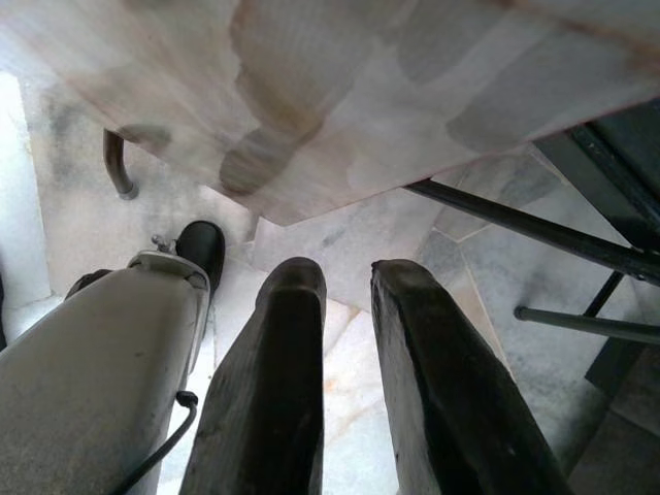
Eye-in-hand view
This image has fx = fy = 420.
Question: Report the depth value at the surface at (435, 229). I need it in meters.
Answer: 0.682 meters

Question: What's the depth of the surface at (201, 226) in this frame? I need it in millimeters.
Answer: 602 millimeters

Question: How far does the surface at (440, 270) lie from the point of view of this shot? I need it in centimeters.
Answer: 69.0 centimeters

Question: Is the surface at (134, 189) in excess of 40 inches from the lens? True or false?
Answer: False

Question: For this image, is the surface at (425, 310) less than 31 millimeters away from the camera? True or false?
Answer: False

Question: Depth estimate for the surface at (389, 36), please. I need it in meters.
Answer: 0.068 meters

